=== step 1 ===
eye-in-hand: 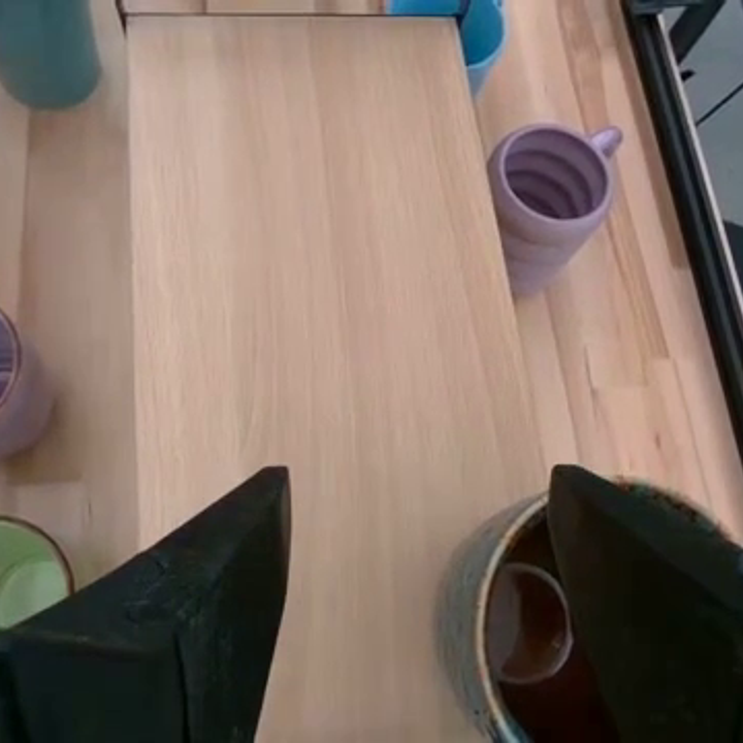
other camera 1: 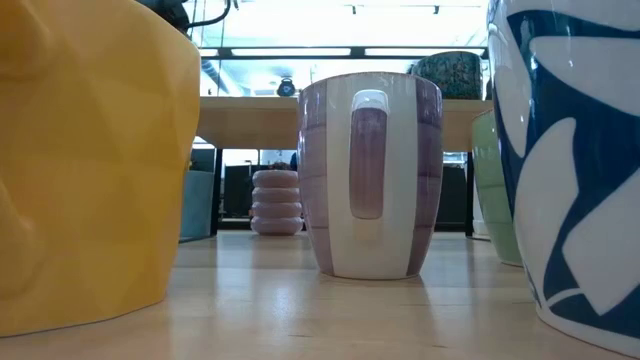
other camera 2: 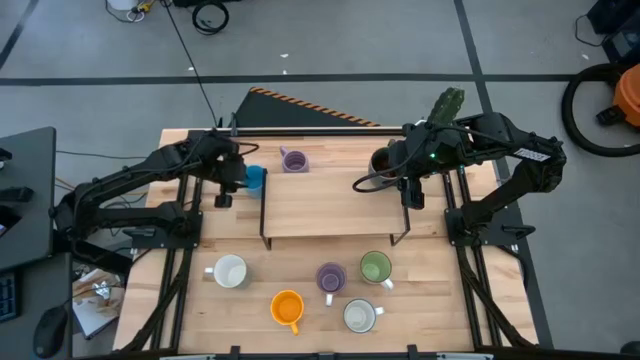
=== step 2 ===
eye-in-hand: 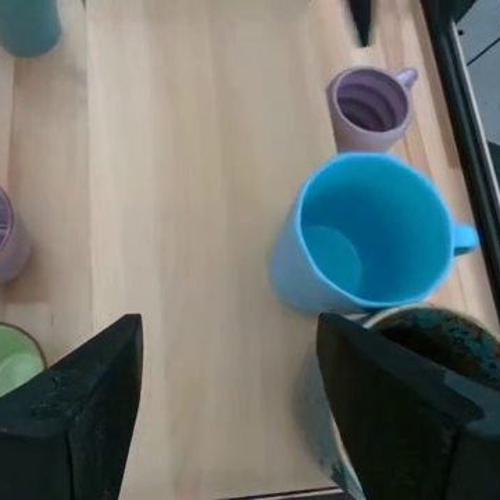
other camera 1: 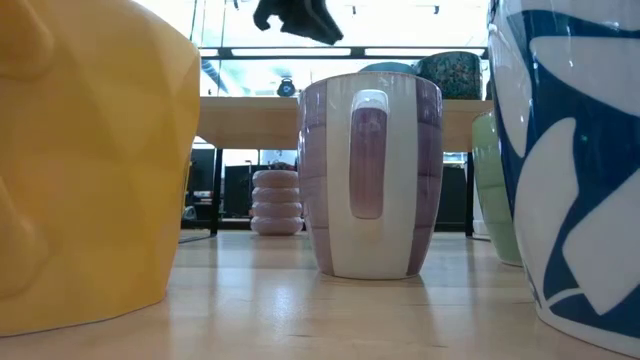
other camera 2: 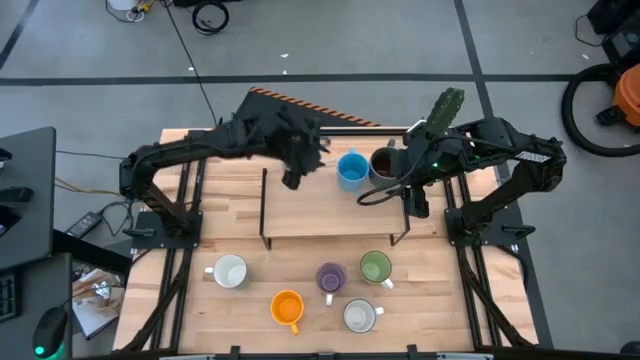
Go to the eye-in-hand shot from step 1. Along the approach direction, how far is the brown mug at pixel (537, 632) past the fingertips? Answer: Roughly 15.2 centimeters.
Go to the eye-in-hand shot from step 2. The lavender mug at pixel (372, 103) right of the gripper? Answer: yes
